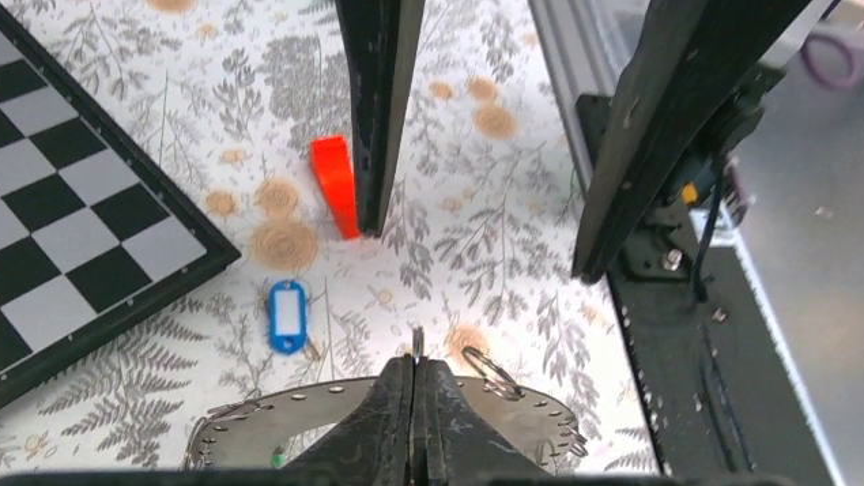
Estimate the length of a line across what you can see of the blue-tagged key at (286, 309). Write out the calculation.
Actual span ≈ 4.7 cm
Edge pixels: (286, 280), (288, 353)
Apparent span = √((288 - 286)² + (353 - 280)²) = 73 px
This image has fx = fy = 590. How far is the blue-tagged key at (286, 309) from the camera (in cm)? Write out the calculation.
Distance = focal length × actual span / apparent span = 590 × 4.7 / 73 = 38.0 cm
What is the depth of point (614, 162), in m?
0.130
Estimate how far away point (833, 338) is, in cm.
44.8
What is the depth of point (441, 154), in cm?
47.2
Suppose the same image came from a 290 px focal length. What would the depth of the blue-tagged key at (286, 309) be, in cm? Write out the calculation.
Distance = focal length × actual span / apparent span = 290 × 4.7 / 73 = 18.7 cm
